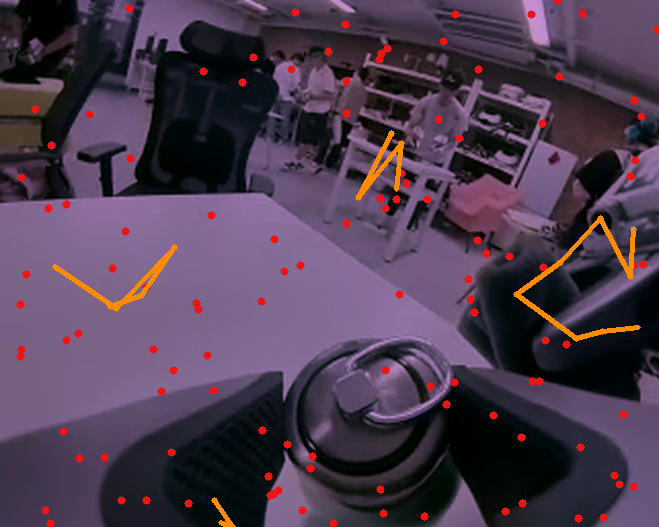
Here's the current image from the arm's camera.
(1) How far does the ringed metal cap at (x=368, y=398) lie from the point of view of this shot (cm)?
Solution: 8.3 centimeters
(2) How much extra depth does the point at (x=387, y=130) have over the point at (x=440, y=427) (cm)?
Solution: 433.0 centimeters
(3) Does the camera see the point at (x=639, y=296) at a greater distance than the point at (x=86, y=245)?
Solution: no
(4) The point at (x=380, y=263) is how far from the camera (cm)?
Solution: 235.1 centimeters
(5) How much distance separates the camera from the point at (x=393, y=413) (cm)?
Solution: 8.4 centimeters
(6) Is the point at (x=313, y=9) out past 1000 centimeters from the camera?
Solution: no
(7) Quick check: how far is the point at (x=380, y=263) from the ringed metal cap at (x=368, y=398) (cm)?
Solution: 230.0 centimeters
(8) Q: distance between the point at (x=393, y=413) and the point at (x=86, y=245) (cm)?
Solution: 37.2 centimeters
